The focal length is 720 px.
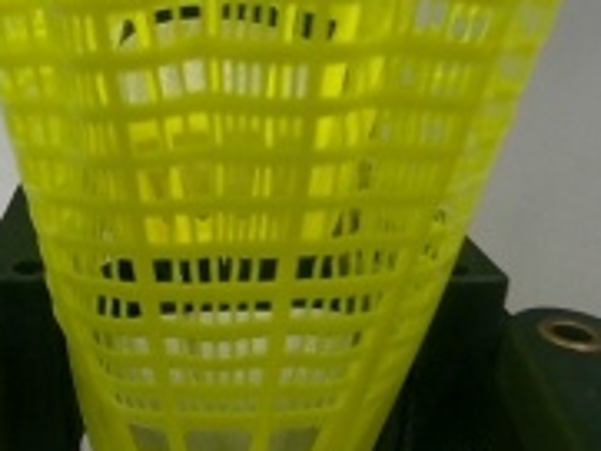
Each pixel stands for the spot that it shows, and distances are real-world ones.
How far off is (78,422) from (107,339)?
2.2 centimetres

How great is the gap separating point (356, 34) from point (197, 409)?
0.038m

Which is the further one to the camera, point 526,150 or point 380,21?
point 526,150

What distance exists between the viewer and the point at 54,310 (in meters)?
0.072

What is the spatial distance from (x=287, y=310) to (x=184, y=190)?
0.049ft

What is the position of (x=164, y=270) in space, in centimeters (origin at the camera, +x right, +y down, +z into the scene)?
(-1.3, 0.4, 6.6)

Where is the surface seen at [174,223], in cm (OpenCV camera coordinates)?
(-1.1, 0.0, 6.4)

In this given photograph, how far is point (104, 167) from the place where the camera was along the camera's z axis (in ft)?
0.200

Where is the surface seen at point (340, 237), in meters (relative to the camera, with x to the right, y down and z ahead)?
(0.003, 0.001, 0.065)

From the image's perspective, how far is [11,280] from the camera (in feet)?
0.258

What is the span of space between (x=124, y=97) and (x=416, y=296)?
0.109 feet

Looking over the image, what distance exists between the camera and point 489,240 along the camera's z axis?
19.0 centimetres

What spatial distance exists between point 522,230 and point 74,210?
0.148 m

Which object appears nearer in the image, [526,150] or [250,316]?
[250,316]

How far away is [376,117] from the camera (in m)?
0.063

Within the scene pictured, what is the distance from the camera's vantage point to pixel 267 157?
61 mm

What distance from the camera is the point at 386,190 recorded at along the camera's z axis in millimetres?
64

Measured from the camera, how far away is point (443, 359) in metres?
0.088

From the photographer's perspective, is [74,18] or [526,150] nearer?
[74,18]

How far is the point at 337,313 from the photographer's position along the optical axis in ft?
0.228
